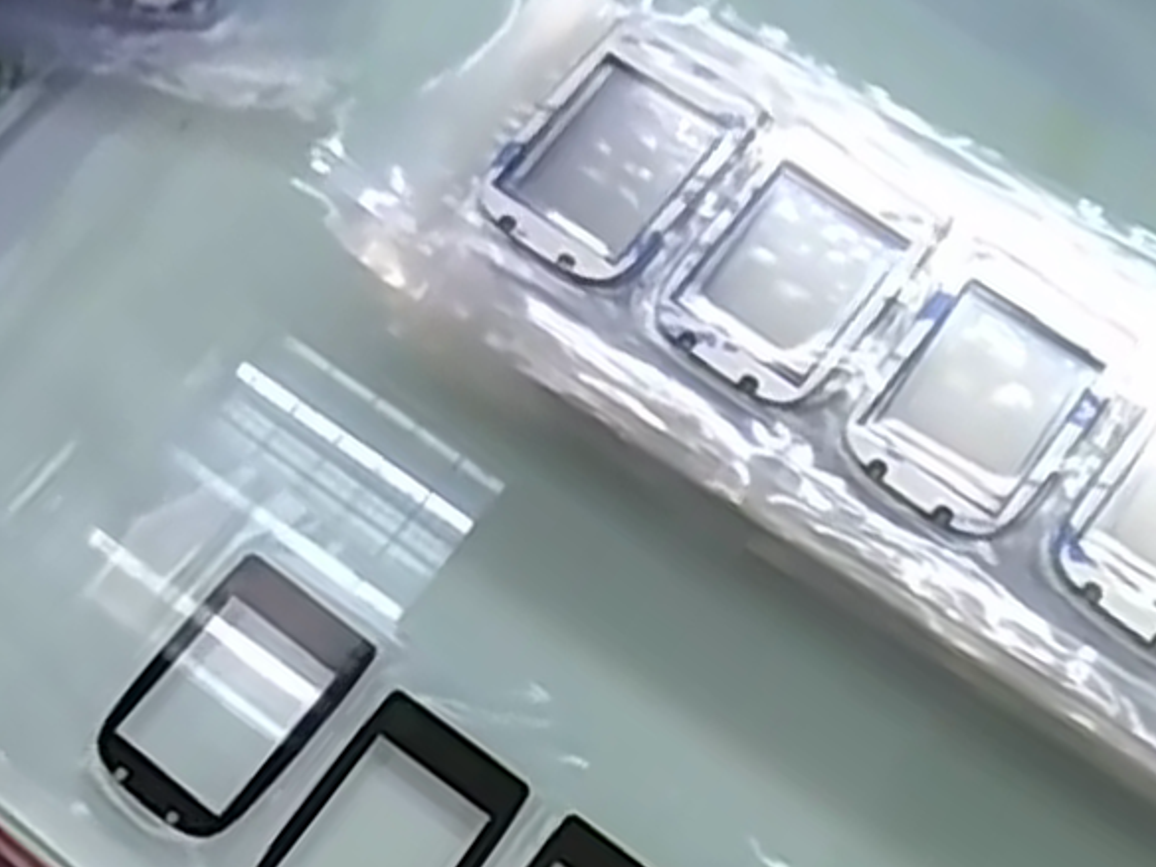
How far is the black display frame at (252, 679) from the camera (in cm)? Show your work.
Edges: (317, 600), (142, 805)
Actual size ≈ 5.4 cm
Apparent size = √((317 − 142)² + (805 − 600)²) = 270 px
Focal length ≈ 1510 px
Distance from the camera = focal length × actual size ÷ apparent size = 1510 × 5.4 ÷ 270 = 30.2 cm
